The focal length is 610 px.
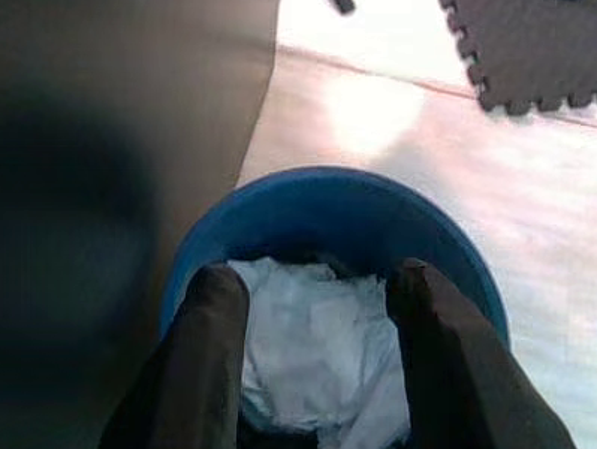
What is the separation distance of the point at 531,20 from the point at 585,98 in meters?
0.15

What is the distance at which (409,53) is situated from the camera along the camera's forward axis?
899 mm

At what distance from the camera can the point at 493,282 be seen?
0.50 metres

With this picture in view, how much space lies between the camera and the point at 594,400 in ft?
2.32

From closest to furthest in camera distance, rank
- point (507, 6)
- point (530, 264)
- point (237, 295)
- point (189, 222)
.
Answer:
point (237, 295) < point (189, 222) < point (530, 264) < point (507, 6)

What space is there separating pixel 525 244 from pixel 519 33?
13.69 inches

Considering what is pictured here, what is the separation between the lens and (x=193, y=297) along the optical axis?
3.69 inches

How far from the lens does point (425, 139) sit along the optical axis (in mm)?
836

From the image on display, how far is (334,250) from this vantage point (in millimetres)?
643

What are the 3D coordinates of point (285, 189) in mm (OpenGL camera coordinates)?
(-12, 31, -528)

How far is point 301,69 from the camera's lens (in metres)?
0.86

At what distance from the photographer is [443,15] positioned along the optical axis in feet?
3.07

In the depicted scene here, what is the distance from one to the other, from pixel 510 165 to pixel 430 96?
0.483ft

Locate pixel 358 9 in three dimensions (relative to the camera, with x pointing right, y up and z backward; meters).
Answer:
(0.092, 0.329, -0.923)

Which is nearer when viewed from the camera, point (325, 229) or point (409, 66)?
point (325, 229)

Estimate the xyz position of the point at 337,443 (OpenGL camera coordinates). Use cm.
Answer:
(3.6, -20.4, -58.0)

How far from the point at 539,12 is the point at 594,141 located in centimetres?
23.1

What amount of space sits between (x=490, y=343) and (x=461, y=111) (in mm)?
827

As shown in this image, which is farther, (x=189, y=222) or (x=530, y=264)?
(x=530, y=264)

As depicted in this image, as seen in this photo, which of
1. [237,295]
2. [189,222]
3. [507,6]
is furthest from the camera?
[507,6]

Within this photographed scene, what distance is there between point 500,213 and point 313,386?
0.37 m

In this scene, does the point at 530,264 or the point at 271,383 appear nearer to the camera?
the point at 271,383

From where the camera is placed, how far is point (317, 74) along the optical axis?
2.832 feet
